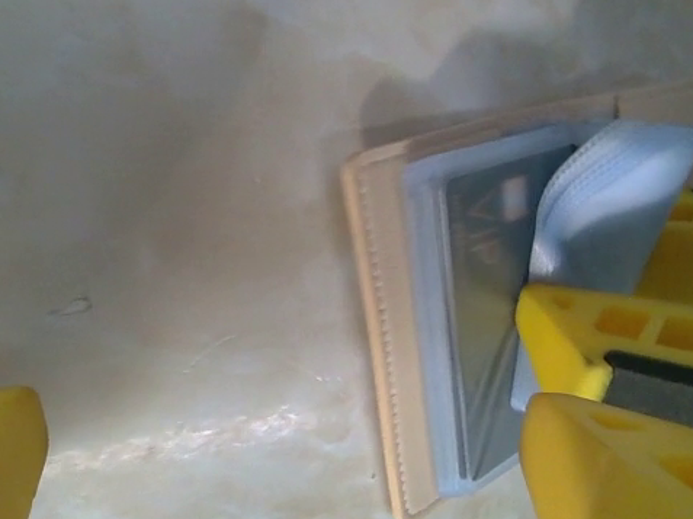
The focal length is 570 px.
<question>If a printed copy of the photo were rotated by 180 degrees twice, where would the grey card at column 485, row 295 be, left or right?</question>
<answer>right</answer>
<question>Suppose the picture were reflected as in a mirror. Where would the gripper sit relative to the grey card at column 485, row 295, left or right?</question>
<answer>right</answer>
